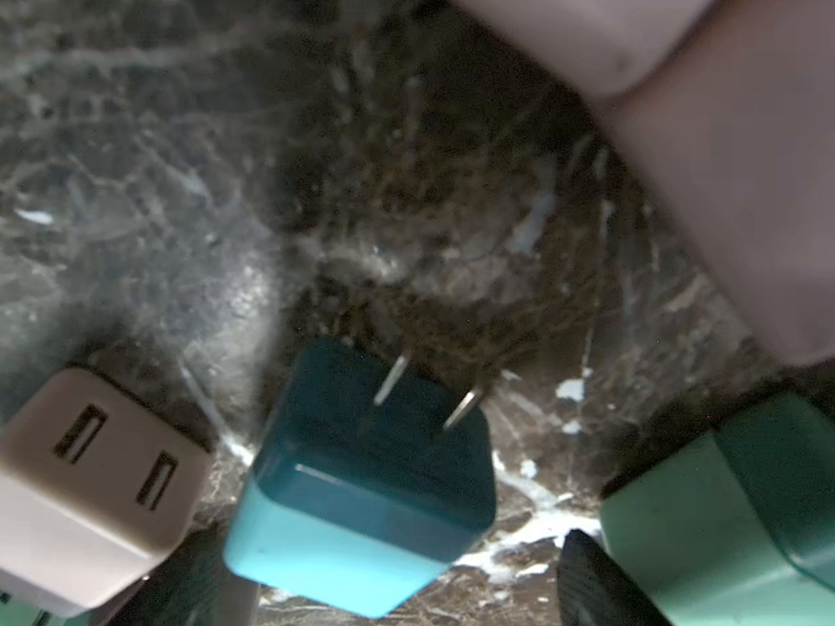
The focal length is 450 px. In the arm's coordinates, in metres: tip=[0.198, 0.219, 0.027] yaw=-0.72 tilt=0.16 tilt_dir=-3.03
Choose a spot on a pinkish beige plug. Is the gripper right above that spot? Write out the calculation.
Pinkish beige plug: at (69, 510)
Where the gripper would land: (388, 541)
Gap right in the picture ≈ -0.060 m
Gap up in the picture ≈ 0.015 m
Picture right, in the arm's axes = (cos(yaw), sin(yaw)) = (cos(-0.72), sin(-0.72)) = (0.752, -0.659)
Picture up, in the arm's axes = (-sin(yaw), cos(yaw)) = (0.659, 0.752)
Move = gap right × picture right + gap up × picture up = -0.060 × (0.752, -0.659) + 0.015 × (0.659, 0.752) = (-0.035, 0.051) m
Goal = tip + move = (0.198, 0.219) + (-0.035, 0.051) = (0.163, 0.270) m
Length of the move = √((-0.035)² + 0.051²) = 0.062 m
Lined up (within 0.02 m)? 0.062 ≥ 0.02, so no
